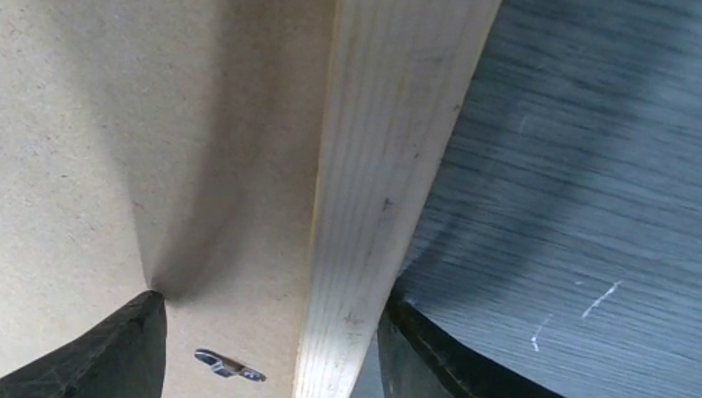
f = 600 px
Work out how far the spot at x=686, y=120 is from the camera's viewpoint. 3.5 in.
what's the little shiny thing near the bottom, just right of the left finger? a small metal clip
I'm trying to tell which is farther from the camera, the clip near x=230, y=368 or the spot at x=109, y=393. The clip near x=230, y=368.
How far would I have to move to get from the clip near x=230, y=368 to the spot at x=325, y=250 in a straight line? 4.2 in.
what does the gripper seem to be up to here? gripping the edge of a wooden frame
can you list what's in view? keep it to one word wood
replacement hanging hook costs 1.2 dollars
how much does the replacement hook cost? the replacement hook costs 1.2 dollars.
